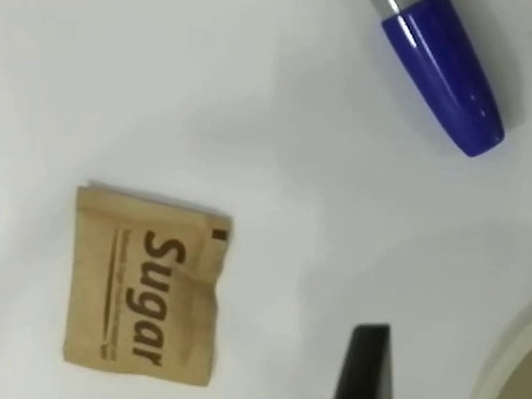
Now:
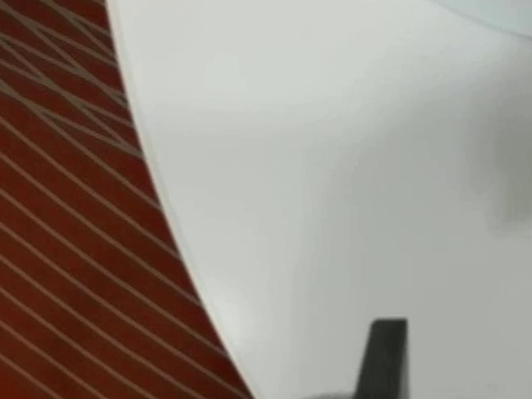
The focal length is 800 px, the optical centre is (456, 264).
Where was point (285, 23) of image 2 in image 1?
out of view
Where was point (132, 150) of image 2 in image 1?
out of view
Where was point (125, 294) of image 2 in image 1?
out of view
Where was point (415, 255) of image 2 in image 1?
out of view
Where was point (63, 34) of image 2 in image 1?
out of view
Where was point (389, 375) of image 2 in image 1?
on the gripper
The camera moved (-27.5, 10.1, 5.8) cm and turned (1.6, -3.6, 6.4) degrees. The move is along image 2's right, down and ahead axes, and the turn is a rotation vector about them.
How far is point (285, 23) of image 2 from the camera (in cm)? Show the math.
Match in image 1: out of view, so can't triangulate
Estimated depth ~ 20.9 cm
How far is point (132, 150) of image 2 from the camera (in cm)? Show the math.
Match in image 1: out of view, so can't triangulate
Estimated depth ~ 47.6 cm
